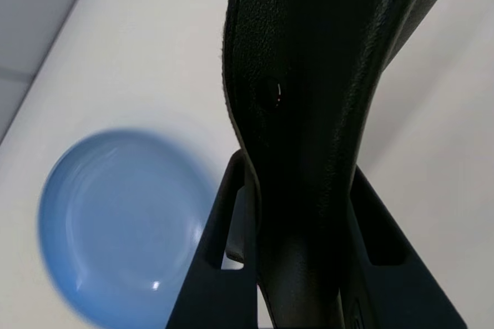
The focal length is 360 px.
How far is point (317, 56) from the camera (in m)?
0.072
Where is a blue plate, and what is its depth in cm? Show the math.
Pixel: (129, 194)
Edge pixels: (83, 314), (152, 134)
Span in pixels = sqrt((152 - 83)**2 + (314 - 134)**2) = 193 px
Real span ~ 19.6 cm
Distance from the camera = focal length * real span / span in pixels = 360 * 19.6 / 193 = 36.6 cm
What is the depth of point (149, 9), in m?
0.344
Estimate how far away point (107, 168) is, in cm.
35.7
